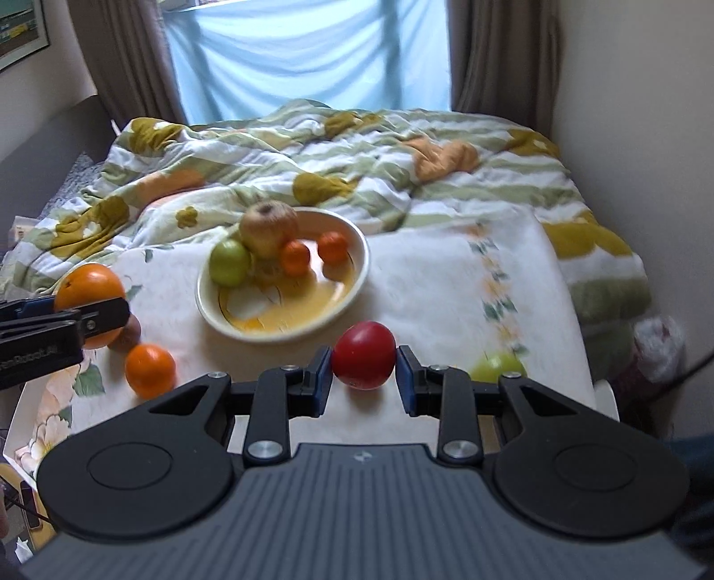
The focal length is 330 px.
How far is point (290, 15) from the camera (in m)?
1.095
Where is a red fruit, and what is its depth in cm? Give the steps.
Location: (365, 353)
Endpoints: (349, 386), (380, 324)
Span in pixels = sqrt((380 - 349)**2 + (386 - 324)**2) = 69 px
Physical span ~ 2.9 cm
Depth = focal length * physical span / span in pixels = 330 * 2.9 / 69 = 13.9 cm
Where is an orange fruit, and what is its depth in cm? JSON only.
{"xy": [150, 367], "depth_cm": 26.4}
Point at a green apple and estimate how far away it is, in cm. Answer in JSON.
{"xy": [229, 263], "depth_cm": 34.3}
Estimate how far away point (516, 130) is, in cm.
99.6
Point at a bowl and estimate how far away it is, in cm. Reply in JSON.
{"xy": [313, 220], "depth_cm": 41.3}
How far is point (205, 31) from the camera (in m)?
1.112
